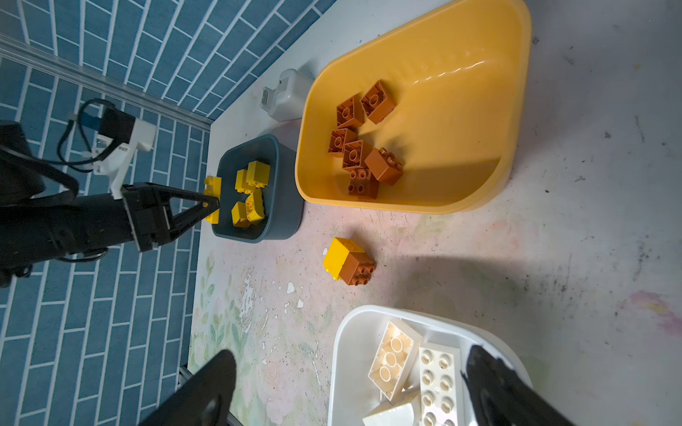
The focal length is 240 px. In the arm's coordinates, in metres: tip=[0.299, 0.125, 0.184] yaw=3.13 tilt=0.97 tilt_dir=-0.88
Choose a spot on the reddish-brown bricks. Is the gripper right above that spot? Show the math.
Reddish-brown bricks: pixel (356, 154)
Spot straight below the gripper: (447, 323)
Offset right in the image: about -0.109 m
Offset up in the image: about 0.174 m
Image right, in the arm's axes = (cos(yaw), sin(yaw)) = (cos(3.13), sin(3.13)) = (-1.000, 0.012)
Image up, in the arm's axes = (-sin(yaw), cos(yaw)) = (-0.012, -1.000)
Move = offset right * image right + offset up * image up = -0.109 * (-1.000, 0.012) + 0.174 * (-0.012, -1.000) = (0.107, -0.175) m
Target = tip + move = (0.299, 0.125) + (0.107, -0.175) = (0.406, -0.050) m
Distance to move = sqrt(0.107^2 + (-0.175)^2) = 0.205 m
Lined up (within 0.02 m)? 0.205 >= 0.02, so no
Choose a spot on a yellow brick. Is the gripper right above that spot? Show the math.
Yellow brick: pixel (339, 254)
Spot straight below the gripper: (447, 323)
Offset right in the image: about -0.137 m
Offset up in the image: about 0.057 m
Image right, in the arm's axes = (cos(yaw), sin(yaw)) = (cos(3.13), sin(3.13)) = (-1.000, 0.012)
Image up, in the arm's axes = (-sin(yaw), cos(yaw)) = (-0.012, -1.000)
Move = offset right * image right + offset up * image up = -0.137 * (-1.000, 0.012) + 0.057 * (-0.012, -1.000) = (0.136, -0.059) m
Target = tip + move = (0.299, 0.125) + (0.136, -0.059) = (0.435, 0.066) m
Distance to move = sqrt(0.136^2 + (-0.059)^2) = 0.148 m
Lined up (within 0.02 m)? 0.148 >= 0.02, so no
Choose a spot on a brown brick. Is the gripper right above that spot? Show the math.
Brown brick: pixel (358, 271)
Spot straight below the gripper: (447, 323)
Offset right in the image: about -0.113 m
Offset up in the image: about 0.038 m
Image right, in the arm's axes = (cos(yaw), sin(yaw)) = (cos(3.13), sin(3.13)) = (-1.000, 0.012)
Image up, in the arm's axes = (-sin(yaw), cos(yaw)) = (-0.012, -1.000)
Move = offset right * image right + offset up * image up = -0.113 * (-1.000, 0.012) + 0.038 * (-0.012, -1.000) = (0.113, -0.039) m
Target = tip + move = (0.299, 0.125) + (0.113, -0.039) = (0.412, 0.086) m
Distance to move = sqrt(0.113^2 + (-0.039)^2) = 0.120 m
Lined up (within 0.02 m)? 0.120 >= 0.02, so no
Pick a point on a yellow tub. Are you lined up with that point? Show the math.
Yellow tub: pixel (461, 110)
Spot straight below the gripper: (447, 323)
Offset right in the image: about 0.011 m
Offset up in the image: about 0.187 m
Image right, in the arm's axes = (cos(yaw), sin(yaw)) = (cos(3.13), sin(3.13)) = (-1.000, 0.012)
Image up, in the arm's axes = (-sin(yaw), cos(yaw)) = (-0.012, -1.000)
Move = offset right * image right + offset up * image up = 0.011 * (-1.000, 0.012) + 0.187 * (-0.012, -1.000) = (-0.013, -0.187) m
Target = tip + move = (0.299, 0.125) + (-0.013, -0.187) = (0.286, -0.062) m
Distance to move = sqrt((-0.013)^2 + (-0.187)^2) = 0.187 m
Lined up (within 0.02 m)? 0.187 >= 0.02, so no
